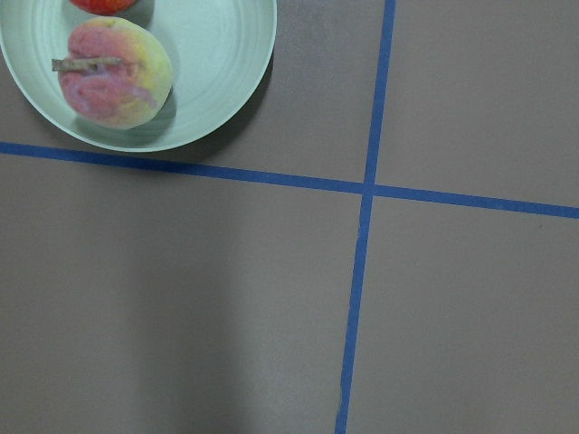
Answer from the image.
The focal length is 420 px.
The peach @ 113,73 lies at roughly 29.3 centimetres from the camera.
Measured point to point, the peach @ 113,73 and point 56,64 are 4.2 centimetres apart.
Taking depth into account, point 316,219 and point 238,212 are 7.2 centimetres apart.
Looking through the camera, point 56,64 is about 29.5 centimetres away.
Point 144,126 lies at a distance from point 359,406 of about 32.1 centimetres.
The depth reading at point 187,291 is 38.0 centimetres.
